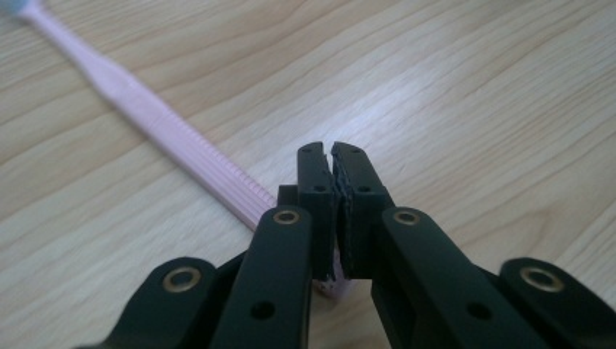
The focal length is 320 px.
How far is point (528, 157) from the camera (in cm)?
12.5
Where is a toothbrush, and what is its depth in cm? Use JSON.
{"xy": [234, 188], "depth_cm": 10.8}
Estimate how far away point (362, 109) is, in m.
0.125
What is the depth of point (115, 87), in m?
0.118
